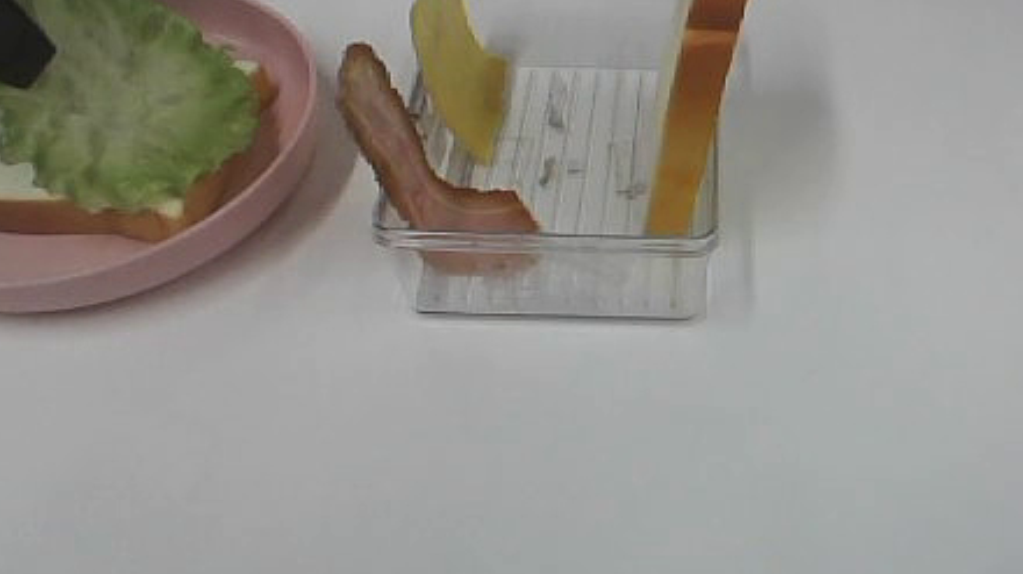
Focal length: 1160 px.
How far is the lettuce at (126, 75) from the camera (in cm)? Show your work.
True size ≈ 9.6 cm
Edge pixels: (55, 192), (167, 10)
Apparent size = √((167 − 55)² + (192 − 10)²) = 214 px
Depth = focal length × true size ÷ apparent size = 1160 × 9.6 ÷ 214 = 52.0 cm
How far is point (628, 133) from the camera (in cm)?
55.3
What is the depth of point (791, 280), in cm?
49.0
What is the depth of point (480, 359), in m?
0.46
